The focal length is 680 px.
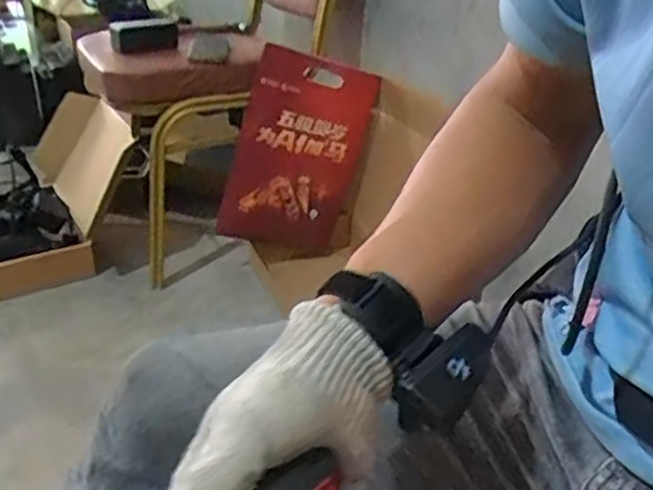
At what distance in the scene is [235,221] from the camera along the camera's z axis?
1.374 m

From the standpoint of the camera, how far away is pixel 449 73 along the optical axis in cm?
120.3

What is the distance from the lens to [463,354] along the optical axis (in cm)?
37.2

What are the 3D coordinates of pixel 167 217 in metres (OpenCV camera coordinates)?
(-0.329, -0.056, 1.397)

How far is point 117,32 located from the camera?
4.100ft

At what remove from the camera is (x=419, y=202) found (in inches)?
16.27

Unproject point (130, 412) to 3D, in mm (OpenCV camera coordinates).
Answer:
(-163, 140, 563)

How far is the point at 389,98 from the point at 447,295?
1090 mm

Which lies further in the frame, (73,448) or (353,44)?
(353,44)

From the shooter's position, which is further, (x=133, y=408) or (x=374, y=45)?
(x=374, y=45)

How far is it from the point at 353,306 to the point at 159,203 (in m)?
1.054

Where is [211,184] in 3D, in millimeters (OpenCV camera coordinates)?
(-253, -134, 1492)

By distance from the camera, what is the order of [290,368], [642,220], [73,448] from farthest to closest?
[73,448] → [290,368] → [642,220]

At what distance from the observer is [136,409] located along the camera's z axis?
0.558 m

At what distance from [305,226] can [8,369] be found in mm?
631

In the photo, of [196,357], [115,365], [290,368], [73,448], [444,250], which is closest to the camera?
[290,368]

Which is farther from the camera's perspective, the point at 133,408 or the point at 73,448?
the point at 73,448

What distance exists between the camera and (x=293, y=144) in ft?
4.481

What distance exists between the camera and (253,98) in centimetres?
126.6

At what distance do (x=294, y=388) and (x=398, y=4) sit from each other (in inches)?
42.00

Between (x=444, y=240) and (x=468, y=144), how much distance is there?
0.067 meters

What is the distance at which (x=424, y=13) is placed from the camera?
47.48 inches

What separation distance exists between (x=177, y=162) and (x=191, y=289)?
10.29 inches
